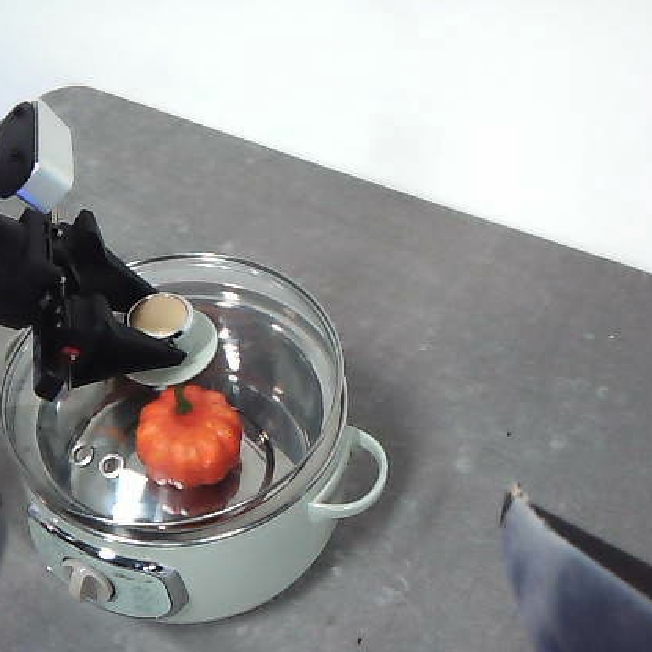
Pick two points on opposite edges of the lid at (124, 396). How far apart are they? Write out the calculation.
Physical size: about 24.2 cm
Edge pixels: (0, 408), (341, 376)
Size in the image = sqrt((341 - 0)^2 + (408 - 376)^2) = 342 px
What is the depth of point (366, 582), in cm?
55.2
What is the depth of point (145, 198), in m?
0.89
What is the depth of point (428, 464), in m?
0.62
